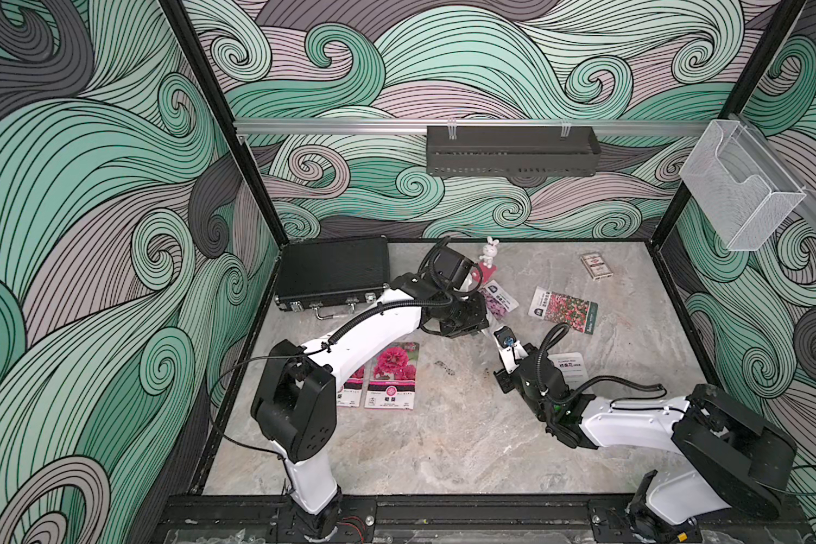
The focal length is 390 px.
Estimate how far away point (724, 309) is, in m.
0.990
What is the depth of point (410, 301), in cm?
59.9
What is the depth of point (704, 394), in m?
0.487
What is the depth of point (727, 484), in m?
0.449
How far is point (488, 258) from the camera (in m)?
1.124
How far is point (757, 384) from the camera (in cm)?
88.5
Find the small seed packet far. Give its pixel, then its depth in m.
(597, 267), 1.145 m
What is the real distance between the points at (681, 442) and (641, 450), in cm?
44.3
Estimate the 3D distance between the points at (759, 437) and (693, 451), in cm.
8.4
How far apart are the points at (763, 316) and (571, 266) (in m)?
0.458
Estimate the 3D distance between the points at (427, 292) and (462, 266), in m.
0.101
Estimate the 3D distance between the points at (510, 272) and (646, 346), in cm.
40.8
